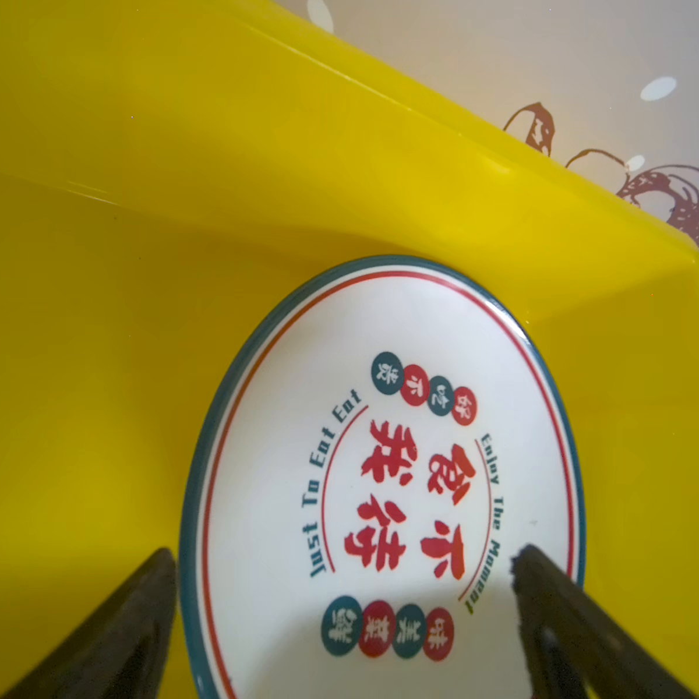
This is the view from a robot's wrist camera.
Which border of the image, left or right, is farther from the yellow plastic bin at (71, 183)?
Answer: Right.
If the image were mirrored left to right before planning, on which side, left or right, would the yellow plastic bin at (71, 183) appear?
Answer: Right.
